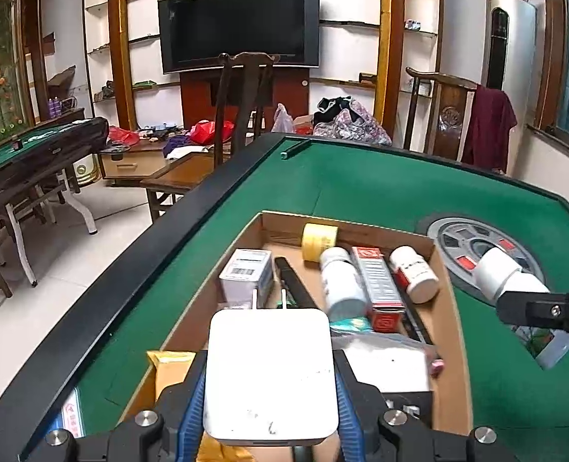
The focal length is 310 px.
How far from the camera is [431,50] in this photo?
177.3 centimetres

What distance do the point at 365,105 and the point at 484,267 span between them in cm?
228.1

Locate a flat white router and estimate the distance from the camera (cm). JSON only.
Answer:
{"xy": [270, 374], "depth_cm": 9.3}

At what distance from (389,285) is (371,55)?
2233 millimetres

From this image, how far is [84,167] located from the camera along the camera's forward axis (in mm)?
2451

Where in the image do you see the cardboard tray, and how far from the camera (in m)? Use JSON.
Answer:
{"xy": [456, 341], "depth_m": 0.199}

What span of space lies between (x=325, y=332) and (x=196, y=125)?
246.8 centimetres

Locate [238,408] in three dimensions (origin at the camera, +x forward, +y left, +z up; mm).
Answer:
(85, 14, -55)

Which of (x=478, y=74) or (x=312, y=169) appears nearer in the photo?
(x=312, y=169)

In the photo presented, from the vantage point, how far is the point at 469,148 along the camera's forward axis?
1.192 m

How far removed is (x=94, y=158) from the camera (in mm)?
2501

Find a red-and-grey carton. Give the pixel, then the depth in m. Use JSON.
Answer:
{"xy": [377, 286], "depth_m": 0.253}

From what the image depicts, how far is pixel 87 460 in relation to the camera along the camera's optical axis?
51 millimetres

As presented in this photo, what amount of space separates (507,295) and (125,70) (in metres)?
3.005

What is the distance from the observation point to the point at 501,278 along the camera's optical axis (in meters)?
0.148

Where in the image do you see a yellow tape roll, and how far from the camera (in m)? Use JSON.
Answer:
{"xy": [318, 240], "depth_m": 0.305}

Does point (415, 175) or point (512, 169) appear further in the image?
point (512, 169)

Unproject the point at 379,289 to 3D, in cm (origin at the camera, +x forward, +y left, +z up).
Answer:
(24.9, -8.0, -4.8)

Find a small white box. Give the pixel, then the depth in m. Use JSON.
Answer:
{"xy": [247, 276], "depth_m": 0.250}

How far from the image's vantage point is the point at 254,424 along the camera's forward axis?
8.1cm

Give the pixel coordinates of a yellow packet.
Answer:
(171, 377)

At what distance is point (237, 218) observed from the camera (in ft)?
1.359
